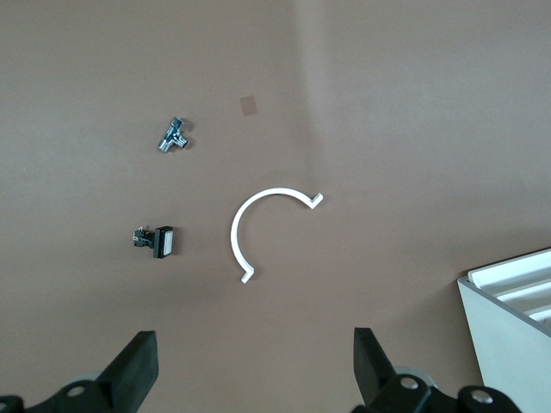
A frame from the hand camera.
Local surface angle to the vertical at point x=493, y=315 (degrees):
4
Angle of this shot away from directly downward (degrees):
7
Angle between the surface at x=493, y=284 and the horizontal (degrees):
5
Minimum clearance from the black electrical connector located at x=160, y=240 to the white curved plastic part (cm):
10.0
